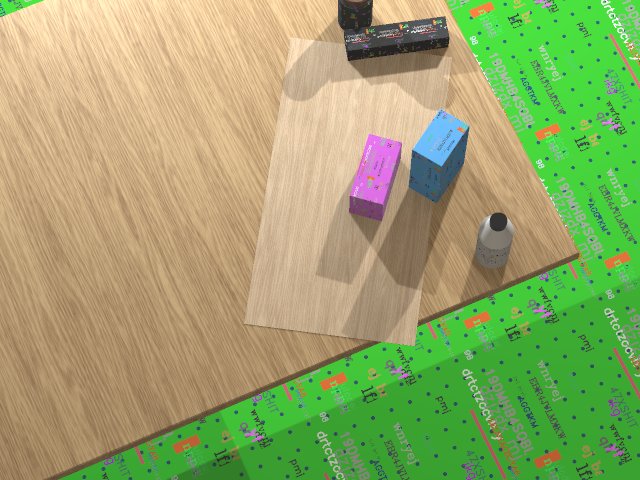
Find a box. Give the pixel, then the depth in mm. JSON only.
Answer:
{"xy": [396, 38], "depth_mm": 3664}

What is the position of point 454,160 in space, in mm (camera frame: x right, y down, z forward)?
(235, -139, 3513)

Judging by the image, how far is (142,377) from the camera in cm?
346.3

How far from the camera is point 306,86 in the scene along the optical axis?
3672mm

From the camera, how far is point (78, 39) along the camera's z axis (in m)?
3.711

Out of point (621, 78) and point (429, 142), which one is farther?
point (621, 78)

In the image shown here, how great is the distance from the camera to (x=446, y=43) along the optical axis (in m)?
3.686

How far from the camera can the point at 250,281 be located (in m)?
3.530

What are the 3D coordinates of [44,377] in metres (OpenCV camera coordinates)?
(-0.474, 0.236, 3.464)

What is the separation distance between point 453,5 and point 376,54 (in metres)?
0.999

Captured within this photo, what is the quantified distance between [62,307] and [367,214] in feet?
1.835

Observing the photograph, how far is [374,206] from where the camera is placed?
3.519 metres

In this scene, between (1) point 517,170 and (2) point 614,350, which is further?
(2) point 614,350

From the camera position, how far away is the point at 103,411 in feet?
11.287

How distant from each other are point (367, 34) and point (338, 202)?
32.3cm

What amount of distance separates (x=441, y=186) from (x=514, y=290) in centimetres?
89.1

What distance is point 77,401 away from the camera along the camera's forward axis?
3447 millimetres
